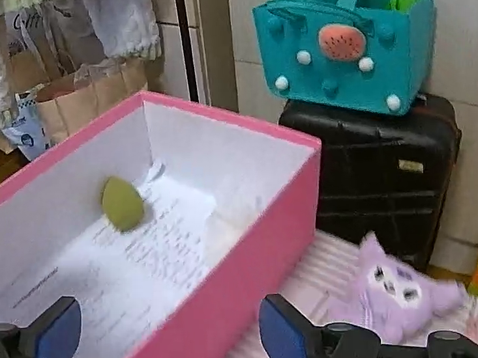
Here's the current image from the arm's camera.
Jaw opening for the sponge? The sponge is roughly 4.0 centimeters across.
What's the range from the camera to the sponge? As far as I can tell, the sponge is 49.0 centimeters from the camera.
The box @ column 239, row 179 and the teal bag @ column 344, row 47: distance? The segment joining the box @ column 239, row 179 and the teal bag @ column 344, row 47 has a length of 44.5 centimeters.
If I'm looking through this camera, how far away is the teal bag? From the lens, the teal bag is about 76.7 centimeters away.
